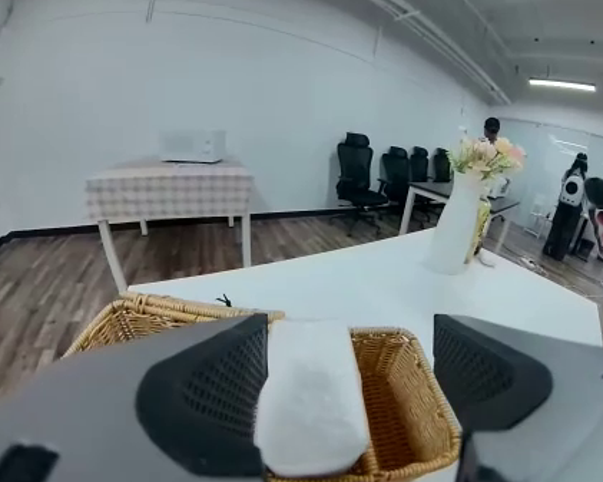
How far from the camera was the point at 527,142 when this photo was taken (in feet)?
8.615

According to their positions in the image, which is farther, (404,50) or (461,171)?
(404,50)

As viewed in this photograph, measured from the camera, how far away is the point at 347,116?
7.771ft

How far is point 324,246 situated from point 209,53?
2.197 meters

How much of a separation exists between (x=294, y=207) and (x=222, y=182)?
141.9 centimetres

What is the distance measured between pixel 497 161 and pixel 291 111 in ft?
7.567

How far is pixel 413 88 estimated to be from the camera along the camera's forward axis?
2.470 meters

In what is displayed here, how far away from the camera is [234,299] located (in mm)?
359

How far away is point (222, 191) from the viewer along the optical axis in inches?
50.73

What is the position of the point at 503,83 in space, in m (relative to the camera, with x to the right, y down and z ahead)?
(4.314, -3.469, 2.645)

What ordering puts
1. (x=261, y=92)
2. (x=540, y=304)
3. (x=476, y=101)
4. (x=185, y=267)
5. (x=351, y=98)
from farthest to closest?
1. (x=476, y=101)
2. (x=351, y=98)
3. (x=261, y=92)
4. (x=185, y=267)
5. (x=540, y=304)

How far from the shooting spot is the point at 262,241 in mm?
2072

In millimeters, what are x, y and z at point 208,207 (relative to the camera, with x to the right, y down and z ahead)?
(-568, -193, 1301)

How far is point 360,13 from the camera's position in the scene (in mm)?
1783

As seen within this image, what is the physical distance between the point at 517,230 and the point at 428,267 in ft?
14.804

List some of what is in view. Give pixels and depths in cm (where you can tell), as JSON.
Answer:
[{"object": "open wicker box", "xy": [408, 410], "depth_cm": 16.9}, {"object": "tissues", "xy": [311, 398]}]

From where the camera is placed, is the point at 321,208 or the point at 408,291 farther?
the point at 321,208

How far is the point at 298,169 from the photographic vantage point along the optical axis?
8.041 feet
